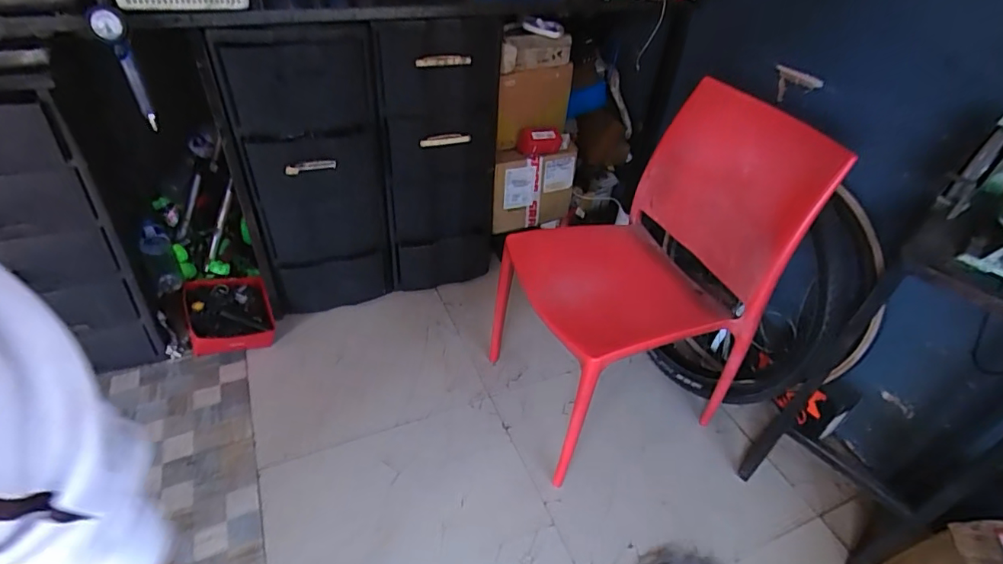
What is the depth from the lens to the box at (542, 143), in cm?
155.2
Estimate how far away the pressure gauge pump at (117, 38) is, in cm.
97.8
